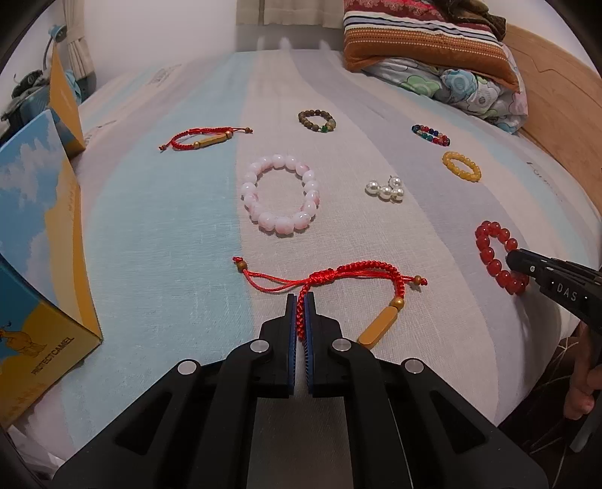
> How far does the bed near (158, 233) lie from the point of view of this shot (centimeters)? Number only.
14.6
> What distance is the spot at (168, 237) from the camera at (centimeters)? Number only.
14.4
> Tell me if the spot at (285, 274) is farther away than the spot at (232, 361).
yep
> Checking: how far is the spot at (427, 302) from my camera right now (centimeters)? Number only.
12.6
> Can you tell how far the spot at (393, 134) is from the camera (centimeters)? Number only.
27.5
